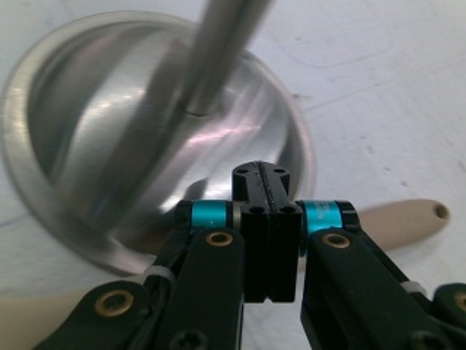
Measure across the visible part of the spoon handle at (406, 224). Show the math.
Actual span ≈ 2.5 cm
Opposite edges: (401, 200), (411, 243)
Span in pixels = sqrt((411 - 401)^2 + (243 - 200)^2) = 44 px
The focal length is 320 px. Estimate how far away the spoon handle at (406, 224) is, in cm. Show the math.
Depth = focal length * actual span / span in pixels = 320 * 2.5 / 44 = 18.2 cm
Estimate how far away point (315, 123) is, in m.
0.196
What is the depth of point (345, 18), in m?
0.271
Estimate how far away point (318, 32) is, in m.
0.243
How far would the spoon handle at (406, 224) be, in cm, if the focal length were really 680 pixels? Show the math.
Depth = focal length * actual span / span in pixels = 680 * 2.5 / 44 = 38.6 cm
